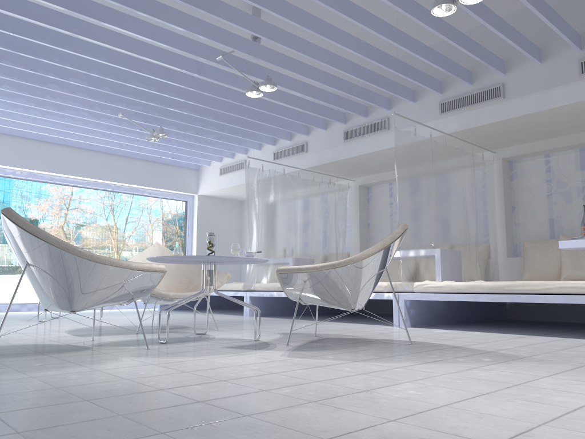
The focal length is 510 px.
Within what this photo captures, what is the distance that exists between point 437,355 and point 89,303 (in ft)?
6.07

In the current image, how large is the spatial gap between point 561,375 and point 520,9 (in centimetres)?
418

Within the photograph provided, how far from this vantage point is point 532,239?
231 inches

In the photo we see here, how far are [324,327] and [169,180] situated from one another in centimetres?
518

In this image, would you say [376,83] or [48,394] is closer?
[48,394]

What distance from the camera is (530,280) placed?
5487mm

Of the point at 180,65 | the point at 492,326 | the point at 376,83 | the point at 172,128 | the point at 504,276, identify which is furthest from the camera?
the point at 172,128

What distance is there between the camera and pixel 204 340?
3.29 m

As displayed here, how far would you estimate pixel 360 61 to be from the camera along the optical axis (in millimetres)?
6158

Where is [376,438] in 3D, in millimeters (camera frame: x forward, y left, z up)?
(1161, -192, -501)

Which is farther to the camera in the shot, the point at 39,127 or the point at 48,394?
the point at 39,127

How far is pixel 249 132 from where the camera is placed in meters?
7.29

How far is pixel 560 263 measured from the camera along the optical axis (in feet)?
17.4

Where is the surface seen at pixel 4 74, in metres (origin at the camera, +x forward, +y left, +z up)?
(5.16, 2.93, 1.48)

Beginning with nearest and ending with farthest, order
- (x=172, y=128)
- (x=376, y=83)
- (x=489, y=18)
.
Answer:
(x=489, y=18), (x=376, y=83), (x=172, y=128)

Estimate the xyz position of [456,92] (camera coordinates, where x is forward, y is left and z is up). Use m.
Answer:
(5.44, -1.76, 1.36)

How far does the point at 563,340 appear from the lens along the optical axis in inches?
133

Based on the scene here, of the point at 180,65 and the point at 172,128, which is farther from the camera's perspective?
the point at 172,128

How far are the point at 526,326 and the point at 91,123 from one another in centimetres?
576

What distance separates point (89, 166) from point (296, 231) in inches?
138

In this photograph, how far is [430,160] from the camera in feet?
16.7

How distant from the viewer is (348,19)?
158 inches

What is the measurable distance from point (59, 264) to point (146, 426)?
1.60 metres
